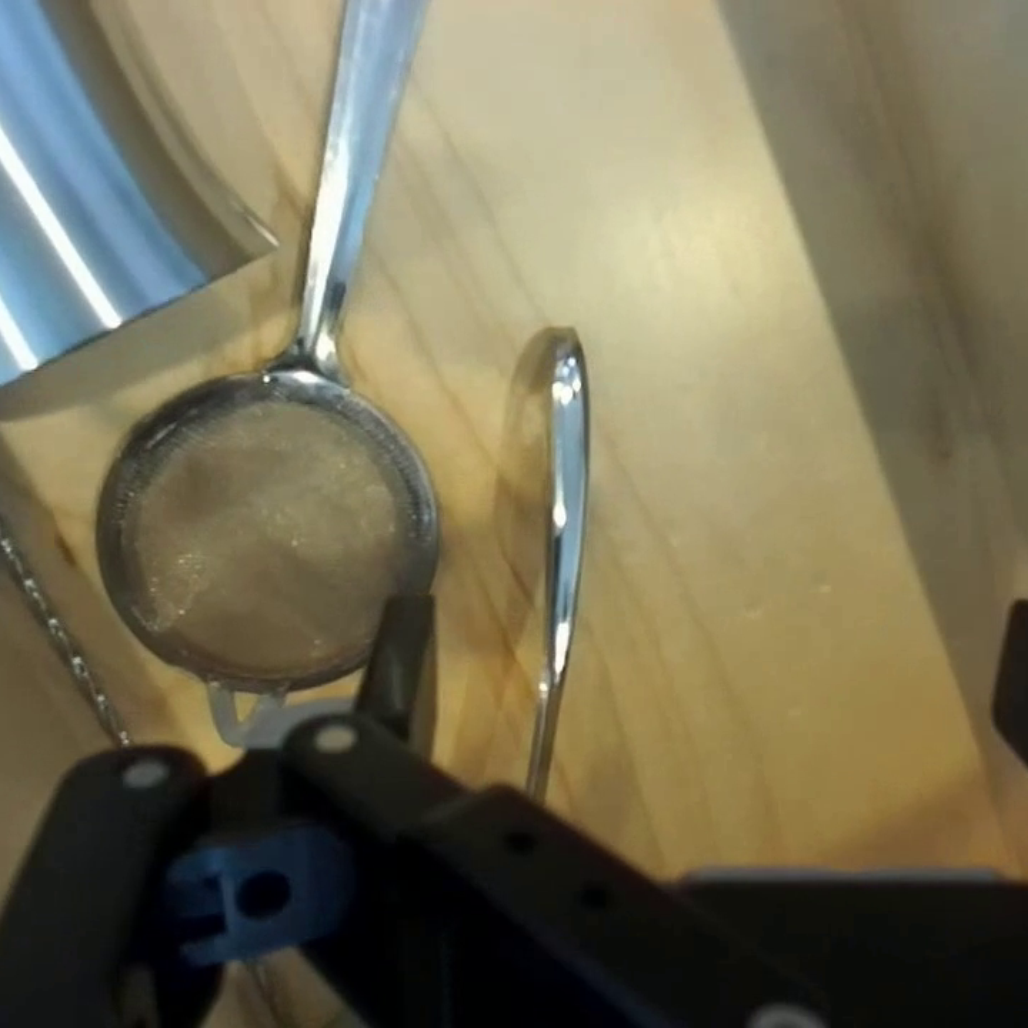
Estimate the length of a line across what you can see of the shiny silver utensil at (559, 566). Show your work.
Real size ≈ 11.0 cm
Opposite edges: (553, 753), (567, 329)
Size in pixels = √((567 - 553)² + (753 - 329)²) = 424 px
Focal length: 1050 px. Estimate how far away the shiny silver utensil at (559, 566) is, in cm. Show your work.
Depth = focal length × real size / size in pixels = 1050 × 11.0 / 424 = 27.2 cm
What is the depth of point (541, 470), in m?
0.258
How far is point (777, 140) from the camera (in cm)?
25.3
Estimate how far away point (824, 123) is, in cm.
25.4
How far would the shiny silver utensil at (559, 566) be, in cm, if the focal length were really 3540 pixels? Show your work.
Depth = focal length × real size / size in pixels = 3540 × 11.0 / 424 = 91.8 cm
